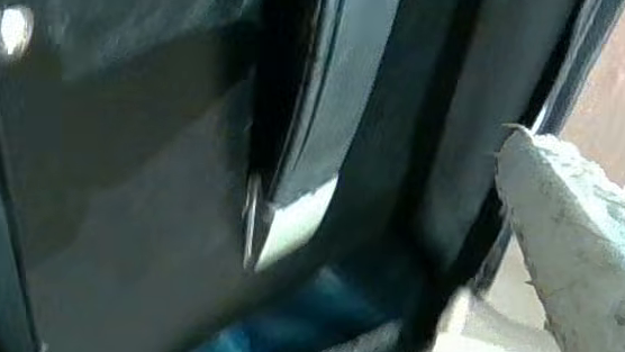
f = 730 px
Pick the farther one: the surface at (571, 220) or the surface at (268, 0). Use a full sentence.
For the surface at (571, 220) versus the surface at (268, 0), the deeper object is the surface at (268, 0).
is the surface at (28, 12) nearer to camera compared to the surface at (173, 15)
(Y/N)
Y
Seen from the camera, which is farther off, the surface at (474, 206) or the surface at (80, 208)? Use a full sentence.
Measured from the camera, the farther of the surface at (474, 206) and the surface at (80, 208) is the surface at (474, 206).
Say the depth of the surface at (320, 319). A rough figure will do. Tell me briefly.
The surface at (320, 319) sits 0.26 meters from the camera.
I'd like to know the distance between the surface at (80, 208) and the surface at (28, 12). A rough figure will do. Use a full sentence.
The vector from the surface at (80, 208) to the surface at (28, 12) has a length of 0.05 meters.
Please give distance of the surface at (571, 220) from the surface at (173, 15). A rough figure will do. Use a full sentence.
The distance separating the surface at (571, 220) and the surface at (173, 15) is roughly 0.08 meters.
